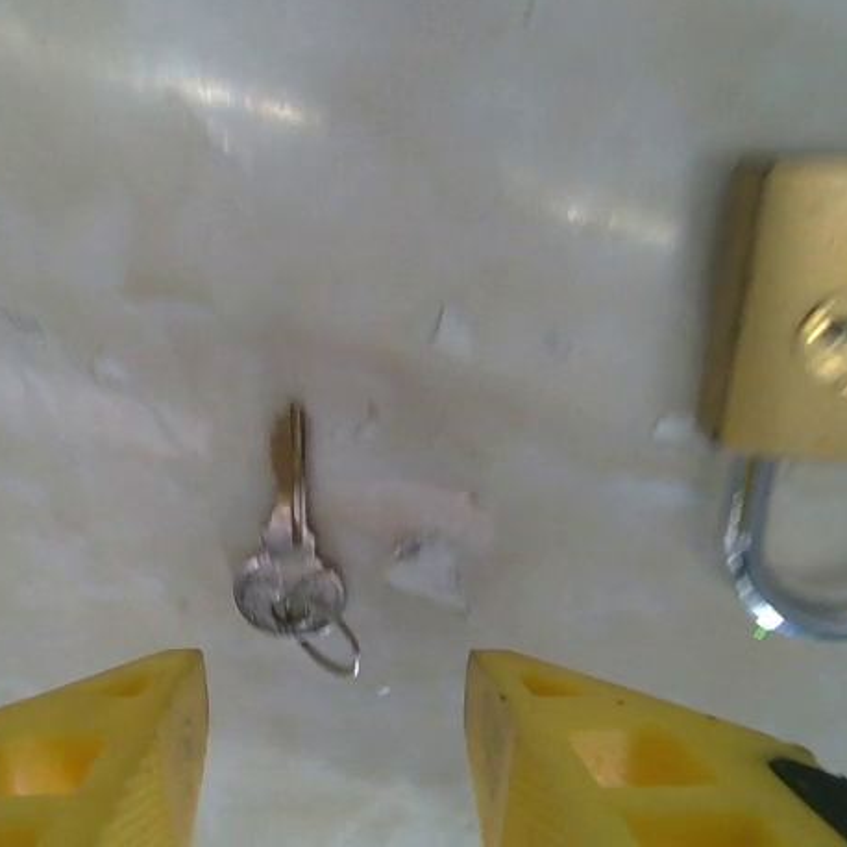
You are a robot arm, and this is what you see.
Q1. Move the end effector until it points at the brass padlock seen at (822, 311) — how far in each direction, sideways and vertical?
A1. right: 62mm / up: 44mm

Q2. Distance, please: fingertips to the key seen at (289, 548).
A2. 37mm

